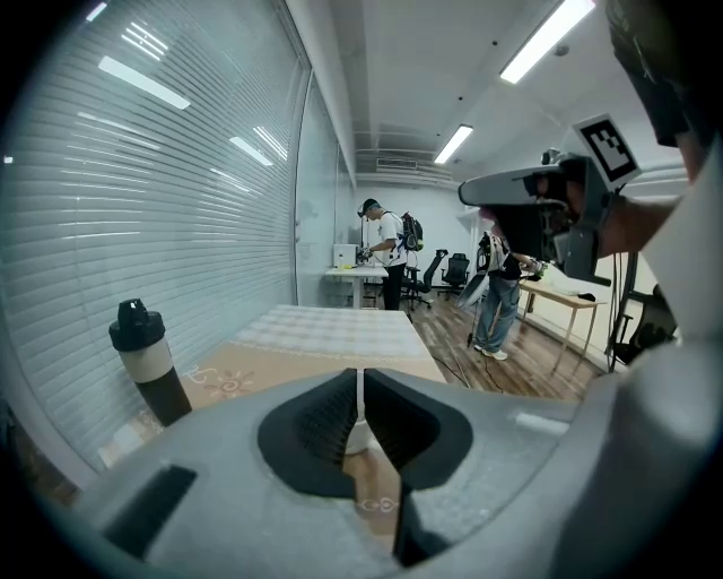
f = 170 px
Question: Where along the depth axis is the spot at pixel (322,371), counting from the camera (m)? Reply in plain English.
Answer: The photo places the spot at pixel (322,371) at a depth of 0.378 meters.

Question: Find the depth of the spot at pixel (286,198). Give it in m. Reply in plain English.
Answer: The spot at pixel (286,198) appears at a camera distance of 0.819 meters.

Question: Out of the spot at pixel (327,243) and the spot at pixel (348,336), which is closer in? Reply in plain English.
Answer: Depth-wise, of the spot at pixel (327,243) and the spot at pixel (348,336), the nearer is the spot at pixel (348,336).

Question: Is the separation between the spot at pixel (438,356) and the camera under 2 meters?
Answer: Yes.

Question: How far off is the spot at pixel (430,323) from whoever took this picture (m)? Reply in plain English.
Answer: The range from the camera to the spot at pixel (430,323) is 2.372 meters.

